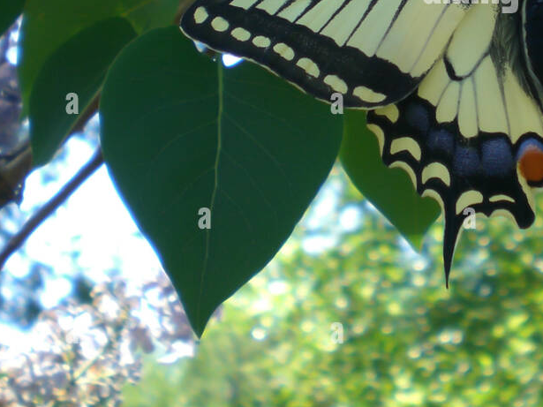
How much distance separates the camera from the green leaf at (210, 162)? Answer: 156 mm.
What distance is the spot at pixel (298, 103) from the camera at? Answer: 165 mm.
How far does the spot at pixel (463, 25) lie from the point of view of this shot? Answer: 196 mm.
